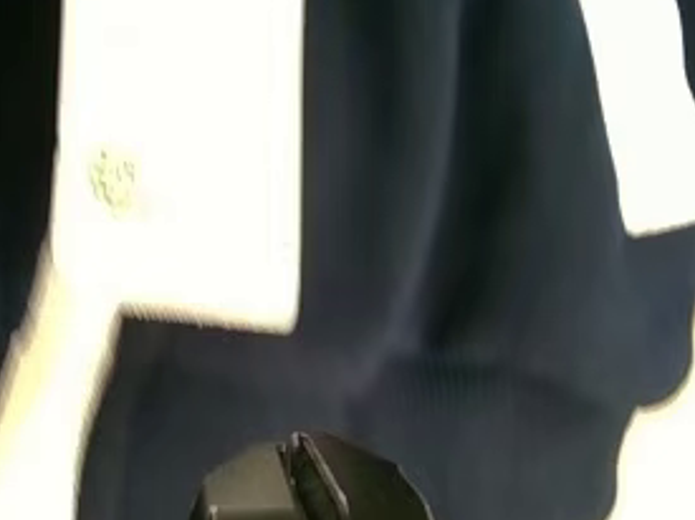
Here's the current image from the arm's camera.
(1) Quick one: depth of the point at 3,445?
Solution: 4.6 inches.
(2) Compared with the point at 466,311, is the point at 289,395 closer to the camera?
Solution: yes
(3) Tell me the distance between the point at 155,273 and the point at 466,311.
Solution: 3.1 inches
(4) What distance is there between the point at 3,445 and the point at 289,395?
Solution: It's about 1.8 inches.
(5) How far off is the point at 39,478 from whoever took this picture?
Solution: I'd estimate 4.8 inches.
